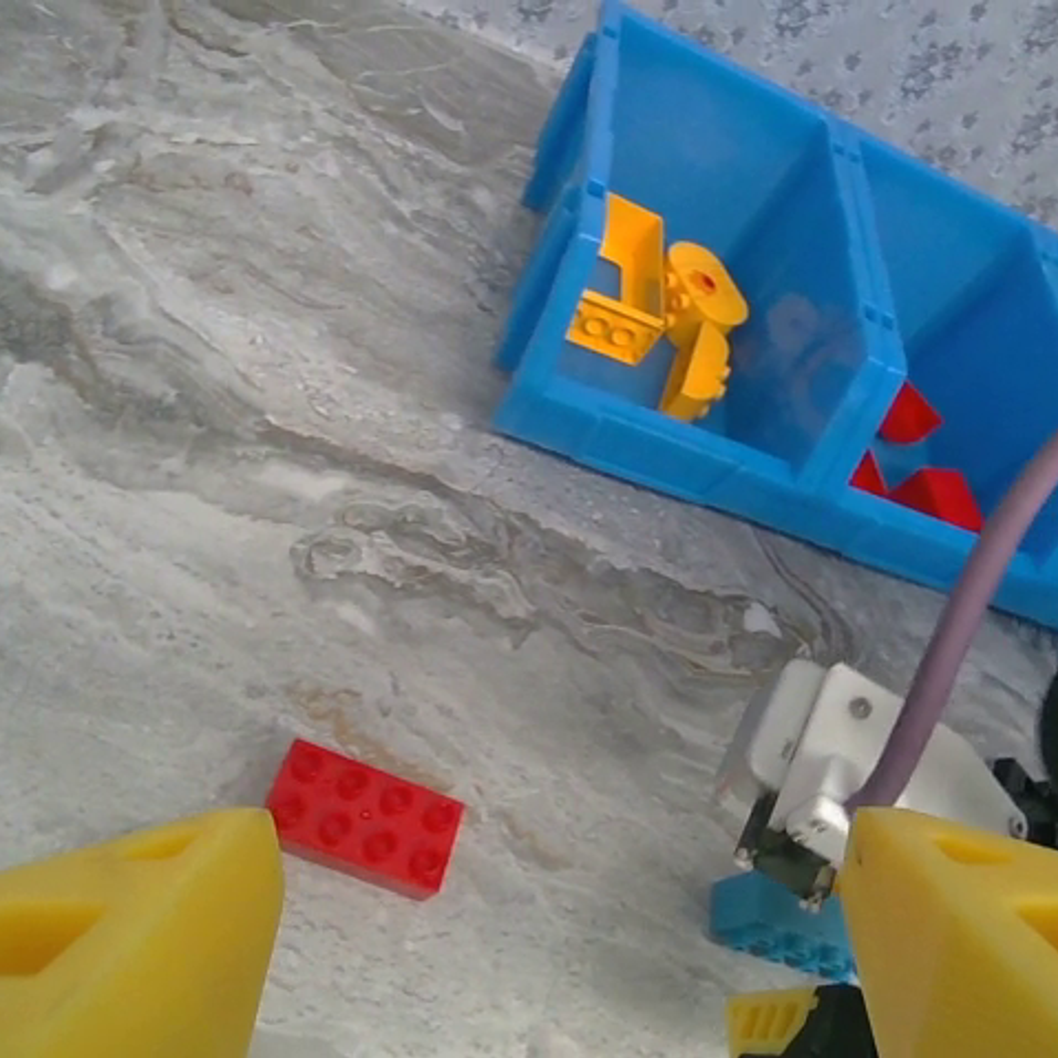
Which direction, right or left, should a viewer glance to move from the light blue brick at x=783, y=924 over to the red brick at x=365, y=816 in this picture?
left
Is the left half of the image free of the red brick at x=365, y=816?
no
